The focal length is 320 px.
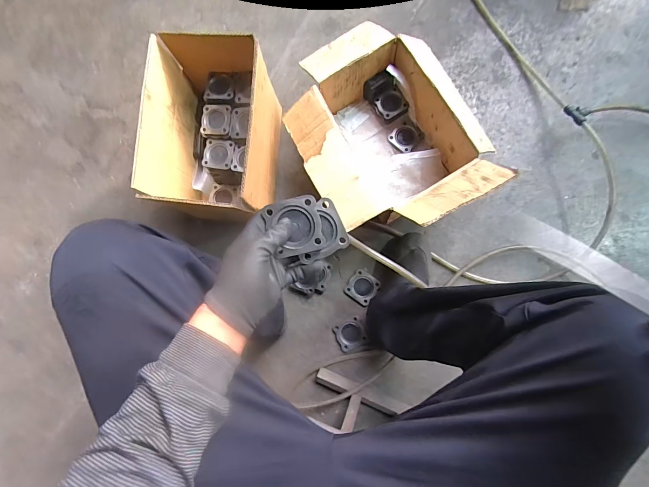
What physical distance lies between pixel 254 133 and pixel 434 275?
0.50 meters

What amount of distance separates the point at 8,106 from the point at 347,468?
135.5 cm

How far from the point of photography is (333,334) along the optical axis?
0.79 meters

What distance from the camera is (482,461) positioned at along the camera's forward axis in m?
0.32

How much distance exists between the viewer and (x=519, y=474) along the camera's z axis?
0.30m

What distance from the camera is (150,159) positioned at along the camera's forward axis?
0.65m

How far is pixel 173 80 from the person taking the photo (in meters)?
0.71

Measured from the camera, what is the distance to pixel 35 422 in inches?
34.00

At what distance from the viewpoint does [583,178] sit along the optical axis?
77.1 centimetres

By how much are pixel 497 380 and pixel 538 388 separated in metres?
0.04

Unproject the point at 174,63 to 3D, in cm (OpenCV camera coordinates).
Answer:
(-32.4, -39.0, 70.5)

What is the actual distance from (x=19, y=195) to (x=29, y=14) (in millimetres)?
578

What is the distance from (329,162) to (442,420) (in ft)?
1.61

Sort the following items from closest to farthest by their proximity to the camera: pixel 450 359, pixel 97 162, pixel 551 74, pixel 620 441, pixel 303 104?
pixel 620 441 → pixel 450 359 → pixel 303 104 → pixel 551 74 → pixel 97 162

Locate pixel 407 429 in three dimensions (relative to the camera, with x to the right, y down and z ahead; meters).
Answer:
(0.092, 0.207, 0.362)

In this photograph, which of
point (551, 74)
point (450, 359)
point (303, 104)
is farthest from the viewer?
point (551, 74)

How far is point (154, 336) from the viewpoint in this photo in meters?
0.34

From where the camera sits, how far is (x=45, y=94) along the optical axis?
978 mm

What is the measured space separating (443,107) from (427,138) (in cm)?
12.5

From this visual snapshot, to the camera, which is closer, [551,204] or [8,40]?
[551,204]

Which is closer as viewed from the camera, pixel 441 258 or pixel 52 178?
pixel 441 258

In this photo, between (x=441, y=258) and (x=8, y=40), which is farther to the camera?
(x=8, y=40)

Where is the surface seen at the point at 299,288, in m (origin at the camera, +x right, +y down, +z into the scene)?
(-0.061, 0.109, 0.788)
